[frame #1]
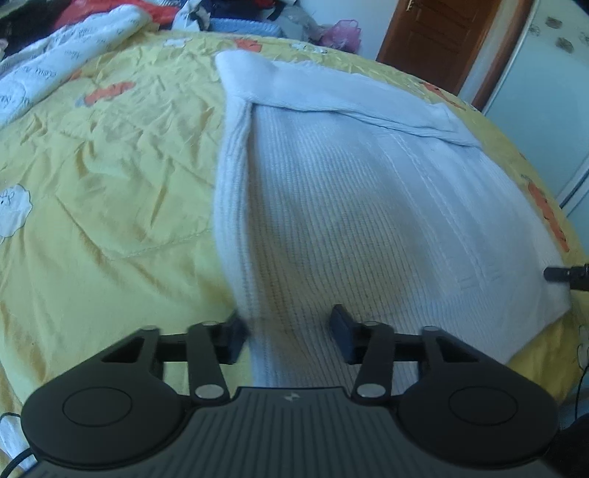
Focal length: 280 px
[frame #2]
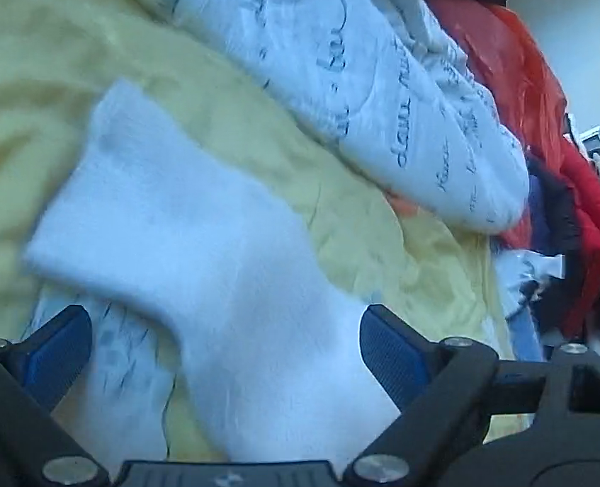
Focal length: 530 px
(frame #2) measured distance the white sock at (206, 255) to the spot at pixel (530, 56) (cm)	89.0
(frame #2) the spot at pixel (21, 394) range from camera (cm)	7.4
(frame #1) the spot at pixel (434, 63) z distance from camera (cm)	185.5
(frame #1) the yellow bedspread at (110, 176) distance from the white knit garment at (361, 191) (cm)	22.1
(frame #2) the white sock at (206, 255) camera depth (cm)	17.3
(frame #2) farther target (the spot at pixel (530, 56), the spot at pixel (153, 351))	spot at pixel (530, 56)
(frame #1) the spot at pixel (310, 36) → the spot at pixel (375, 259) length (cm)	203.9
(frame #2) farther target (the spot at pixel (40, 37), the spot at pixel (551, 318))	spot at pixel (551, 318)
